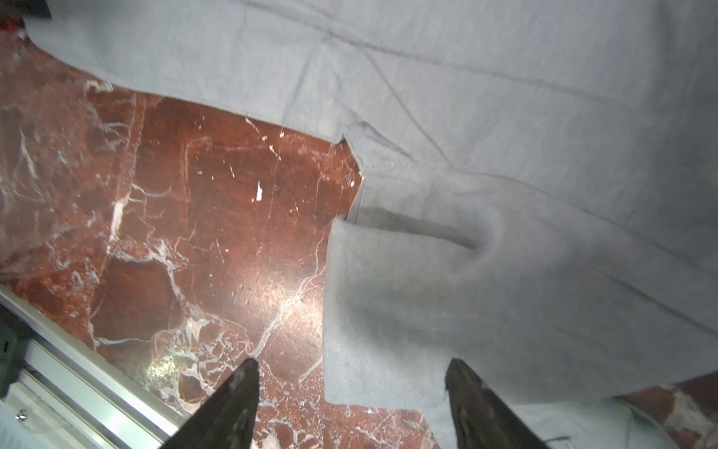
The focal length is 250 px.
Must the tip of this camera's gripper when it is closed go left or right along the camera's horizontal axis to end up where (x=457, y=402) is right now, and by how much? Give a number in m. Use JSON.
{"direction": "right", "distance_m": 0.037}

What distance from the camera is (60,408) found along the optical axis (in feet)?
0.77

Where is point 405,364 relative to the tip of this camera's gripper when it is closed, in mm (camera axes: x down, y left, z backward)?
(25, -34, -53)

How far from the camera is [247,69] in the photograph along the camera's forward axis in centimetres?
19.3

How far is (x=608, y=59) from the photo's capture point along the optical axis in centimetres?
14.0

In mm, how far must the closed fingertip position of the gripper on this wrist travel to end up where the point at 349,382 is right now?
76

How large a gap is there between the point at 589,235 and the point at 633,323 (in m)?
0.05

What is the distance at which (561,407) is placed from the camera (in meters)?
0.14

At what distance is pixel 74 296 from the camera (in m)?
0.23

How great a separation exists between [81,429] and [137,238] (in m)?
0.17

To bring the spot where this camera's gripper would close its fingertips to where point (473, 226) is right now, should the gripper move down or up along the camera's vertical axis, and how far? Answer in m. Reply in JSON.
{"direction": "up", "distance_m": 0.050}

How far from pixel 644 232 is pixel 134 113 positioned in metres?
0.37

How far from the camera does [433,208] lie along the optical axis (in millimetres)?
158

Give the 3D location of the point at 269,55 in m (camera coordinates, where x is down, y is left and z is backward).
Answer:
(-0.117, 0.059, -0.185)

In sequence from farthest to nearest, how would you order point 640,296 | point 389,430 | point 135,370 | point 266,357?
point 135,370
point 266,357
point 389,430
point 640,296

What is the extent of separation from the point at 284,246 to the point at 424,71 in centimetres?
14.6

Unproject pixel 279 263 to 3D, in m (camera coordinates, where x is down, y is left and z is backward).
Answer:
(0.026, 0.052, -0.187)

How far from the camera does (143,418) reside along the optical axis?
0.21 m

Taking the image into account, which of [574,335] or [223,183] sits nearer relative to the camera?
[574,335]

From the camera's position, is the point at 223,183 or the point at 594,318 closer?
the point at 594,318

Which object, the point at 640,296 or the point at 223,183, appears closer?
the point at 640,296

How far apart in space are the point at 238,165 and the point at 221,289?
9.1cm

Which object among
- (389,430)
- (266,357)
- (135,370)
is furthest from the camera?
(135,370)

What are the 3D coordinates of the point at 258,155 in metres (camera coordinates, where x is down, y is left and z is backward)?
(-0.051, 0.069, -0.193)

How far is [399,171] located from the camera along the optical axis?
0.16 metres

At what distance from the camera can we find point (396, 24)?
16.5cm
